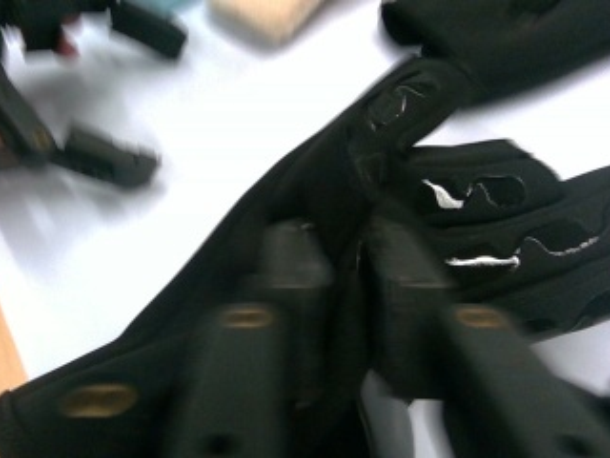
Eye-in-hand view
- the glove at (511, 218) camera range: 12.0 cm
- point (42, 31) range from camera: 20.3 cm
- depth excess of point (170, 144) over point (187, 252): 3.4 cm
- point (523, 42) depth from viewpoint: 19.1 cm
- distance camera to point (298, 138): 20.6 cm
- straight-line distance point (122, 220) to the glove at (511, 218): 16.5 cm
